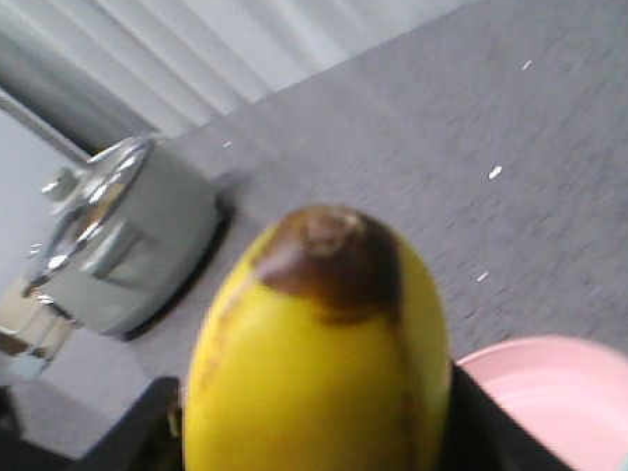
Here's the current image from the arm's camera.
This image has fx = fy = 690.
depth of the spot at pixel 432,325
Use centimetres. 9.2 cm.
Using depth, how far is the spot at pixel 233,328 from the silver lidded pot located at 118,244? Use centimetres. 72.5 cm.
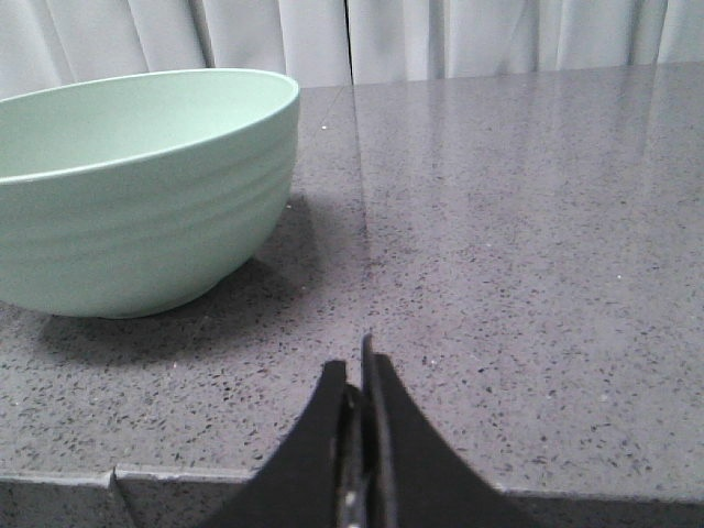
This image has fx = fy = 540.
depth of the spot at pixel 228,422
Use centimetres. 21.2 cm.
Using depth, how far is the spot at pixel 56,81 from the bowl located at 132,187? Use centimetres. 72.2 cm.
